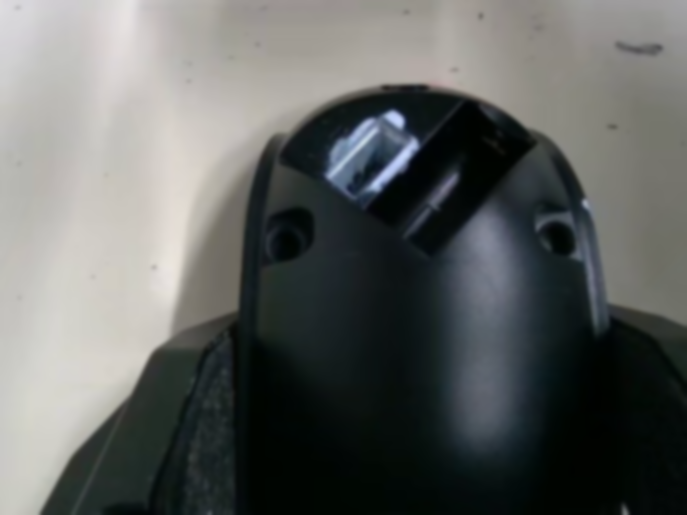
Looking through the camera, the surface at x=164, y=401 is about 0.065 meters away.
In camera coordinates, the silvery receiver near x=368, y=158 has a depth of 0.094 meters.
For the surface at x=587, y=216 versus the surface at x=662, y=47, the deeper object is the surface at x=662, y=47.
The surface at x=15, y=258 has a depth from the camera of 0.112 meters.
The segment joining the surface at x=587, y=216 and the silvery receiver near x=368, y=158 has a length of 0.036 meters.
